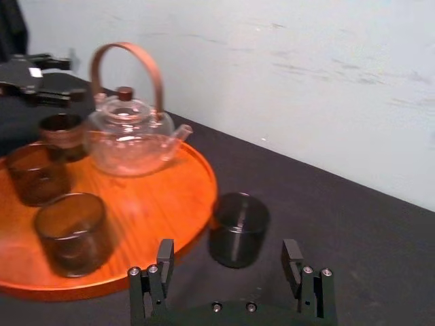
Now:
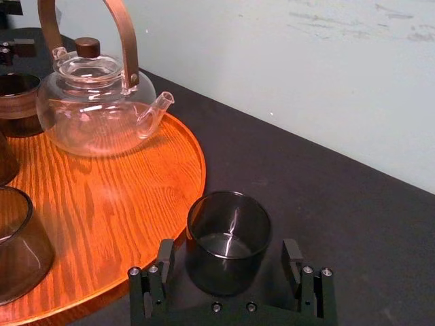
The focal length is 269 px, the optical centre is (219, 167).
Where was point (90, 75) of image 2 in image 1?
[125, 114]
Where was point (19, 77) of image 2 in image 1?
[65, 116]
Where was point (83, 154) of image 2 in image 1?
[119, 173]
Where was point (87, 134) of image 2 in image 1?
[122, 158]
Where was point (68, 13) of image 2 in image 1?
[88, 62]
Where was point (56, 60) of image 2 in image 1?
[98, 103]
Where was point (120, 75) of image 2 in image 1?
[150, 113]
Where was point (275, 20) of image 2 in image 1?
[262, 68]
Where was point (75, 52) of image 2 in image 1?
[113, 97]
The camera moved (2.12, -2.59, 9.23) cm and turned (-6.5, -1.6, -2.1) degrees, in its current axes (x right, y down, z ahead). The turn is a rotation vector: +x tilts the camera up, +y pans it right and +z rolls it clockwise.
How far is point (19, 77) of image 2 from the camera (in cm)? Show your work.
In image 1: (65, 116)
Lens distortion: small
Without the rotation = (65, 116) rotated by (6.5, 1.6, 2.1) degrees = (73, 79)
Shift in x = 73 − 19 = 54 px
Pixels from centre = 73 − 219 = -146 px
Depth = (focal length × move right − pixels from centre × move ahead) / shift = (269 × 2.12 − (-146) × 9.23) / 54 = (570.28 − (-1347.58)) / 54 = 1917.86 / 54 = 35.5 cm
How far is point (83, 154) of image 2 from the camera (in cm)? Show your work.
In image 1: (119, 173)
Lens distortion: small
Without the rotation = (119, 173) rotated by (6.5, 1.6, 2.1) degrees = (127, 139)
Shift in x = 127 − 83 = 44 px
Pixels from centre = 127 − 219 = -92 px
Depth = (focal length × move right − pixels from centre × move ahead) / shift = (269 × 2.12 − (-92) × 9.23) / 44 = (570.28 − (-849.16)) / 44 = 1419.44 / 44 = 32.3 cm
